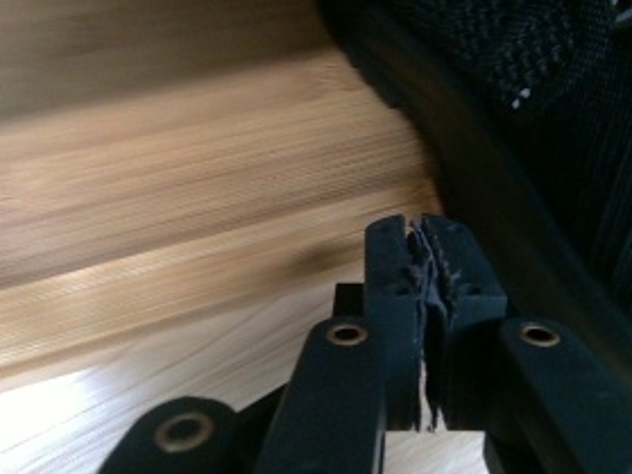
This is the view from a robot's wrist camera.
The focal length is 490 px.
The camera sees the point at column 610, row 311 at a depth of 4.4 inches.
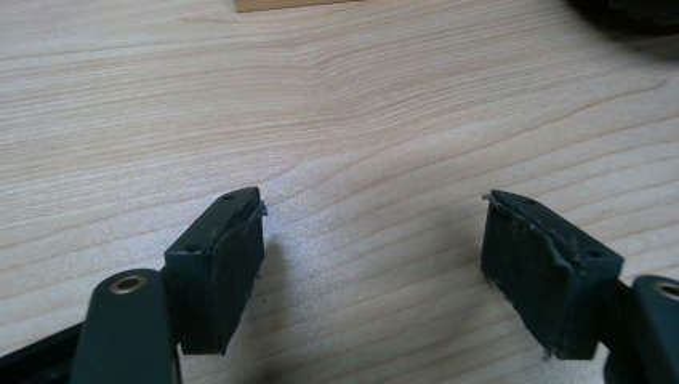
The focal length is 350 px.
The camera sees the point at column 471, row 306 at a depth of 3.9 inches.
